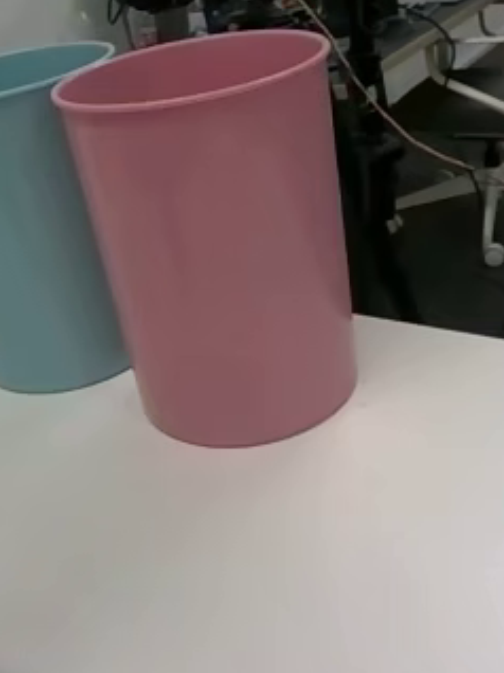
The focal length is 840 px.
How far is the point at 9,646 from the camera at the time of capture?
0.412 m

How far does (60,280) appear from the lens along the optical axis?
56.3cm

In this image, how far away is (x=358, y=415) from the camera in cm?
53.0

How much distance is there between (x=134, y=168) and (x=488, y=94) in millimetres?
2046

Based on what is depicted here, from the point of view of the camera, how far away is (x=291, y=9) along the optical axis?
3.239 ft

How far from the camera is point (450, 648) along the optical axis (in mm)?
378

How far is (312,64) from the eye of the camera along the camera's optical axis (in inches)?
17.05

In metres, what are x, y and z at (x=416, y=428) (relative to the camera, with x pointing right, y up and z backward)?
(0.097, -0.054, -0.511)

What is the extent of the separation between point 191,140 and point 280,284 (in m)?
0.099

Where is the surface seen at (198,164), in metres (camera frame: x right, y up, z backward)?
(-0.028, 0.089, -0.421)

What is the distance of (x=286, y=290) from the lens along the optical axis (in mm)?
471

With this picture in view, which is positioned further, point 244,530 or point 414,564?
point 244,530

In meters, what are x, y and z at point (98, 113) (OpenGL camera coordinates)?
(-0.080, 0.116, -0.420)

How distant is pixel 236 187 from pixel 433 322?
180.9cm

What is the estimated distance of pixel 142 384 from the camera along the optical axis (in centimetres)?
54.2

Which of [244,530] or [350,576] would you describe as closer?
[350,576]

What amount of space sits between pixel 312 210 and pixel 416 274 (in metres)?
2.001

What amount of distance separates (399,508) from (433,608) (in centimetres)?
6.7

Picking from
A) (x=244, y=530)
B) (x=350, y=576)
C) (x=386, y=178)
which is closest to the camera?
(x=350, y=576)

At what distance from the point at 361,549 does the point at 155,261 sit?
0.185m

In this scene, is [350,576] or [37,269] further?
[37,269]

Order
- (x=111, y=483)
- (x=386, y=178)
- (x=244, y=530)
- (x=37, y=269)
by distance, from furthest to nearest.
(x=386, y=178) > (x=37, y=269) > (x=111, y=483) > (x=244, y=530)

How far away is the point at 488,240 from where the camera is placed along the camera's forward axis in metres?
2.402
